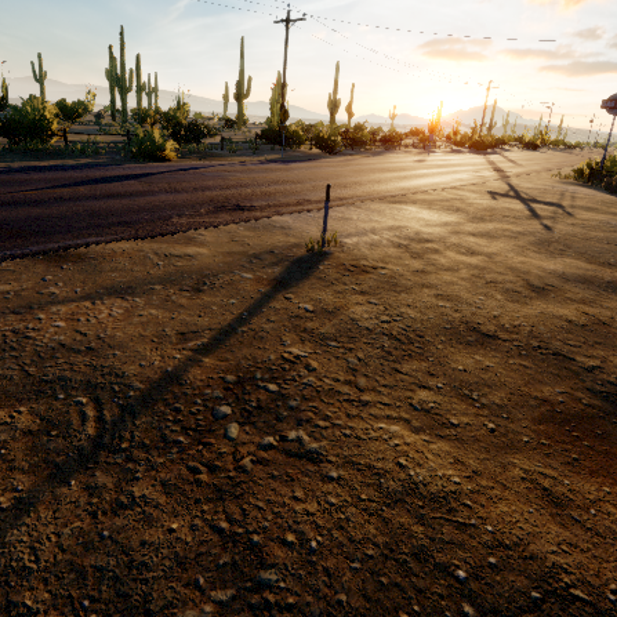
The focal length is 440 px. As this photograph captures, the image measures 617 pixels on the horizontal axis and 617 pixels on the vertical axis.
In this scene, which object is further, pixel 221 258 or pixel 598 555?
pixel 221 258

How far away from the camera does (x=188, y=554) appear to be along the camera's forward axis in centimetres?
245

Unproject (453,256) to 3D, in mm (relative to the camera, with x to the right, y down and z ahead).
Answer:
(2657, -990, 7986)

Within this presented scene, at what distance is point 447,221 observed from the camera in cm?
1084

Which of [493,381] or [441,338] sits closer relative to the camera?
[493,381]

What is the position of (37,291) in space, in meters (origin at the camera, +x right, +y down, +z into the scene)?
(-3.04, -0.21, 5.01)

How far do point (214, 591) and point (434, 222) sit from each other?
9.61m

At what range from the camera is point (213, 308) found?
5.11 meters

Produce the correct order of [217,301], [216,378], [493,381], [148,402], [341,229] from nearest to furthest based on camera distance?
1. [148,402]
2. [216,378]
3. [493,381]
4. [217,301]
5. [341,229]

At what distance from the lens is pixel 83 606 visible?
2.19m

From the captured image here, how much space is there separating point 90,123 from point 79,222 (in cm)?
3485

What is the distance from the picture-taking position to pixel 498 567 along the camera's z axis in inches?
102

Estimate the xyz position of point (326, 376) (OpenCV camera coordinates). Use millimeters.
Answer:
(164, 582, 4047)

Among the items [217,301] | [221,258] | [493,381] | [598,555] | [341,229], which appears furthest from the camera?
[341,229]

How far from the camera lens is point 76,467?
291 cm

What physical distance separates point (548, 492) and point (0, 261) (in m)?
6.31

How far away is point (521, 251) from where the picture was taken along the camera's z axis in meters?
8.80

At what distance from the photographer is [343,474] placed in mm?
3055

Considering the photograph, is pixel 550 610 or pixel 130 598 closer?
pixel 130 598

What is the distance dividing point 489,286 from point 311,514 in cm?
504

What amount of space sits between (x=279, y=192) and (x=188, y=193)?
2.51 meters

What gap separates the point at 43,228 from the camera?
703 centimetres

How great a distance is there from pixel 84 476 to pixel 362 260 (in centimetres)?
522
